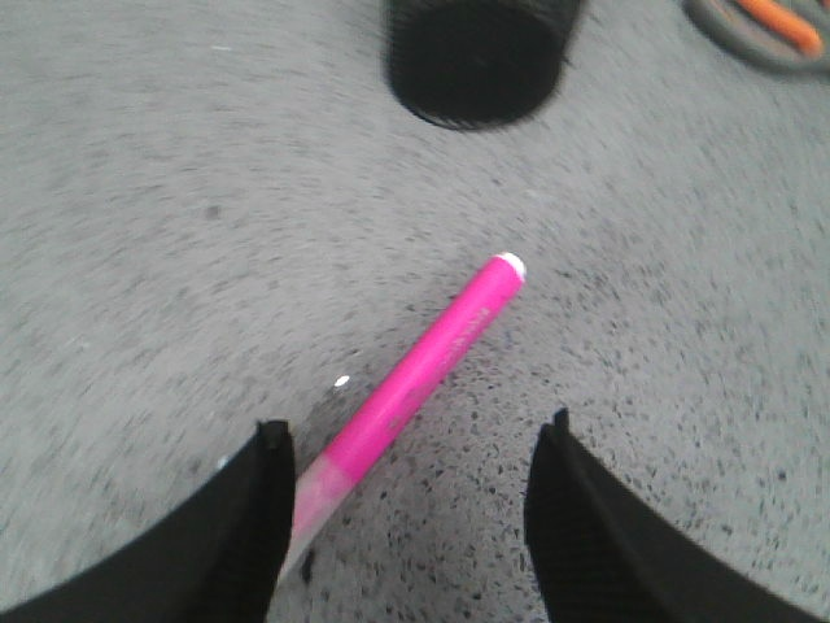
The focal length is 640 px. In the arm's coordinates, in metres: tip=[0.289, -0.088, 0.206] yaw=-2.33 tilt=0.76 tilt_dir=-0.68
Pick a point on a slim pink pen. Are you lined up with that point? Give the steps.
Slim pink pen: at (335, 473)
Spot straight below the gripper: (427, 508)
Error right in the image ≈ -0.028 m
Error up in the image ≈ 0.009 m
Image right, in the arm's axes = (cos(yaw), sin(yaw)) = (cos(-2.33), sin(-2.33)) = (-0.688, -0.725)
Image up, in the arm's axes = (-sin(yaw), cos(yaw)) = (0.725, -0.688)
Move = error right × image right + error up × image up = -0.028 × (-0.688, -0.725) + 0.009 × (0.725, -0.688) = (0.026, 0.014) m
New position = tip + move = (0.289, -0.088) + (0.026, 0.014) = (0.315, -0.074) m
Distance to move = √(0.026² + 0.014²) = 0.030 m
Lined up (within 0.02 m)? 0.030 ≥ 0.02, so no
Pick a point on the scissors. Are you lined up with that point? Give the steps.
Scissors: at (780, 35)
Spot straight below the gripper: (427, 508)
Error right in the image ≈ 0.160 m
Error up in the image ≈ 0.210 m
Image right, in the arm's axes = (cos(yaw), sin(yaw)) = (cos(-2.33), sin(-2.33)) = (-0.688, -0.725)
Image up, in the arm's axes = (-sin(yaw), cos(yaw)) = (0.725, -0.688)
Move = error right × image right + error up × image up = 0.160 × (-0.688, -0.725) + 0.210 × (0.725, -0.688) = (0.042, -0.260) m
New position = tip + move = (0.289, -0.088) + (0.042, -0.260) = (0.331, -0.348) m
Distance to move = √(0.042² + (-0.260)²) = 0.263 m
Lined up (within 0.02 m)? 0.263 ≥ 0.02, so no
